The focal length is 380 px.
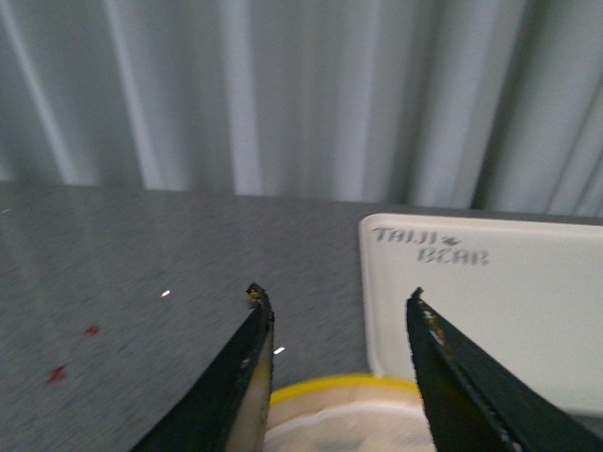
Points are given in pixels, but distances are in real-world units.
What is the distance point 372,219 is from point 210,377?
45.4 centimetres

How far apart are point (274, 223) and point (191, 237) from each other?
4.35 inches

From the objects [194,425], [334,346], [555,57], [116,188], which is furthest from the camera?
[116,188]

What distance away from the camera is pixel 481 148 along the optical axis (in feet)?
1.68

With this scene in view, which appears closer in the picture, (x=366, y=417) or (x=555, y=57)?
(x=366, y=417)

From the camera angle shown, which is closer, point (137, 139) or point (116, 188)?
point (137, 139)

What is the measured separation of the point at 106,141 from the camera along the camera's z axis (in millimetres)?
576

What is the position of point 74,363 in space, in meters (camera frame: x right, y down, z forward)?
(-0.178, 0.105, 0.293)

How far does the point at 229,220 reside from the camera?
51.8cm

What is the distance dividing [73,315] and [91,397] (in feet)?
0.33

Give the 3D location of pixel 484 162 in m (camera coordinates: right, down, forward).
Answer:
(0.268, -0.101, 0.545)

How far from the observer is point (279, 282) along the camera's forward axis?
1.297 feet

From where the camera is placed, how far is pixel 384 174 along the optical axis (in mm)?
555

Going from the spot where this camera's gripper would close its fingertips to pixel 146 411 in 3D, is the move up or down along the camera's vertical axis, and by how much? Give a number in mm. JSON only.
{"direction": "down", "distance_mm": 105}

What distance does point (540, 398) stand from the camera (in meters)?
0.07

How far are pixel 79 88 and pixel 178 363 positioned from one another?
1.445 ft

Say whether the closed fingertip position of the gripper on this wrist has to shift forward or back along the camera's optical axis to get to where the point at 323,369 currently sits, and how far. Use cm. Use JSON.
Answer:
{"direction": "forward", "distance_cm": 19.8}

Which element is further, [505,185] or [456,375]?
[505,185]

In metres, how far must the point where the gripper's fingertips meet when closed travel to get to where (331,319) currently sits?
0.25

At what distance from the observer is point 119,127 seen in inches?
21.98

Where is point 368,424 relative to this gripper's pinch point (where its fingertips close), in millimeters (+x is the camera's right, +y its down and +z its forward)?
(31, 93, 120)

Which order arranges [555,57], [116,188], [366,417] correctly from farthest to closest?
[116,188] → [555,57] → [366,417]

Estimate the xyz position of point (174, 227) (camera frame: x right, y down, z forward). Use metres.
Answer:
(-0.168, -0.005, 0.499)

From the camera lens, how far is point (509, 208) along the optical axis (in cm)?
54.9

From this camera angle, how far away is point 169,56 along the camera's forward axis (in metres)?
0.49

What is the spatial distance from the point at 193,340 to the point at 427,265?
26.2cm

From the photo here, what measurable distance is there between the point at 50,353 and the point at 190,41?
1.261 feet
